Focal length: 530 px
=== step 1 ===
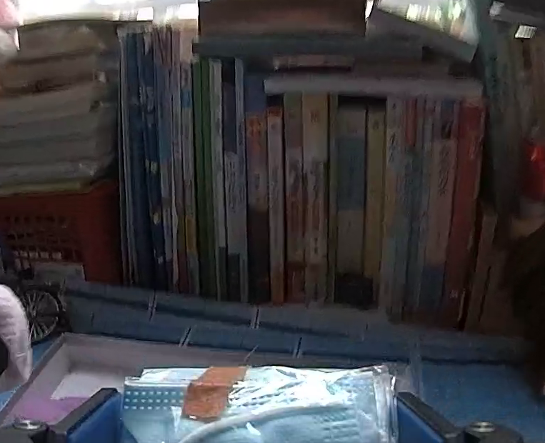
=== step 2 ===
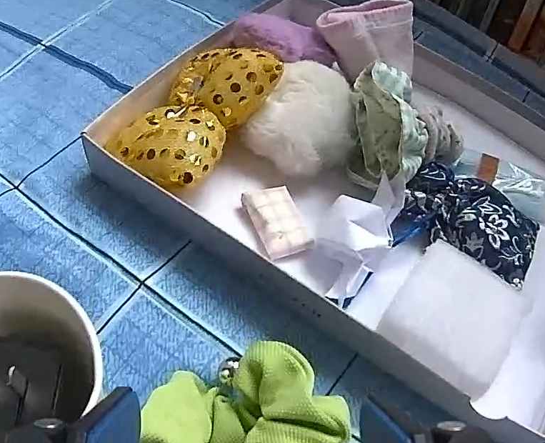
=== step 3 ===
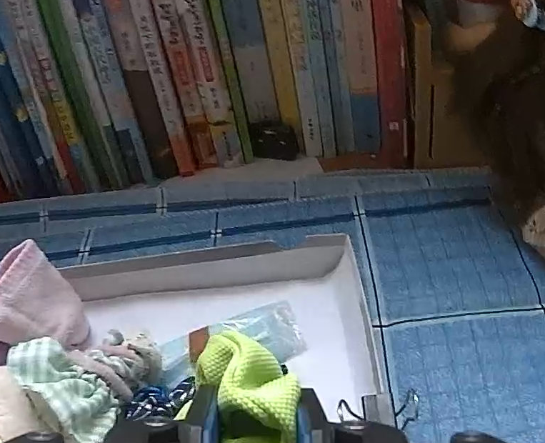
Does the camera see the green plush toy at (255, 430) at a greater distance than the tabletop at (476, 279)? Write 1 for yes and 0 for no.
0

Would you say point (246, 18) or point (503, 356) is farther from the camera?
Point (246, 18).

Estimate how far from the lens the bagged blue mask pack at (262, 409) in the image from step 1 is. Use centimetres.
13 centimeters.

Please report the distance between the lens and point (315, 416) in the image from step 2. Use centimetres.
19 centimeters.

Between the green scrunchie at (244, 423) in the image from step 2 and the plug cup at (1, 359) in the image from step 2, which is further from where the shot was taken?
The green scrunchie.

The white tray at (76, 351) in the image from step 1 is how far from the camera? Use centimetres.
44 centimeters.

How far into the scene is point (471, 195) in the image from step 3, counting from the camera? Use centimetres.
40 centimeters.

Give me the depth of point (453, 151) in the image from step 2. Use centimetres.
33 centimeters.

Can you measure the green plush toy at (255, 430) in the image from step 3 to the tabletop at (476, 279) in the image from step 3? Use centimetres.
25 centimeters.

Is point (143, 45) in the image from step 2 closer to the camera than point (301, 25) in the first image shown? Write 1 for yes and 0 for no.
1

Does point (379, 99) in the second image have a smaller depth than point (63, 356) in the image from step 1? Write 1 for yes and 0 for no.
1

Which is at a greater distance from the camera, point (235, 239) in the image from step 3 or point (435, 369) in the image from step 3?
Point (235, 239) in the image from step 3.

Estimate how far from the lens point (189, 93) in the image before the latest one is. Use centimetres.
31 centimeters.

